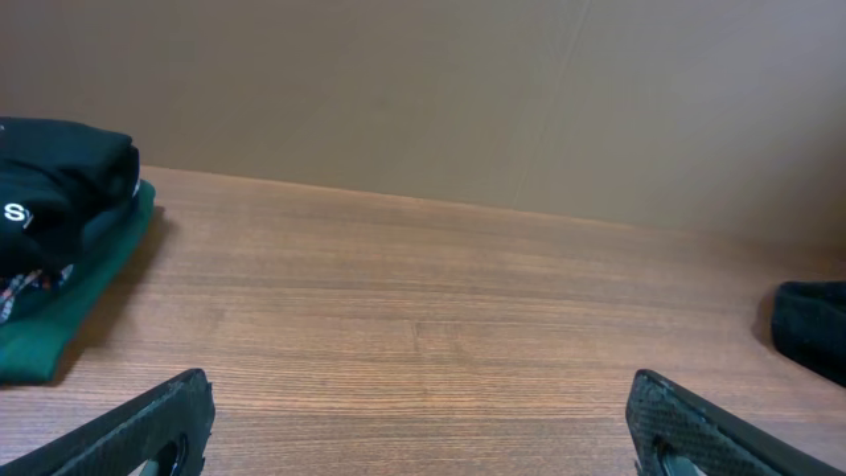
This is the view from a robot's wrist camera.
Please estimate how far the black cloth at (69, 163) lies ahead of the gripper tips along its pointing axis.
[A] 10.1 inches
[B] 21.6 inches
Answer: A
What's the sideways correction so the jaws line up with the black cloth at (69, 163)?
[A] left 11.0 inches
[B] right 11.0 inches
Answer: A
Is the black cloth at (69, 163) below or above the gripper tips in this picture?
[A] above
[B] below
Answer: A
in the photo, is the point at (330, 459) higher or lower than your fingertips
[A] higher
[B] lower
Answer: B
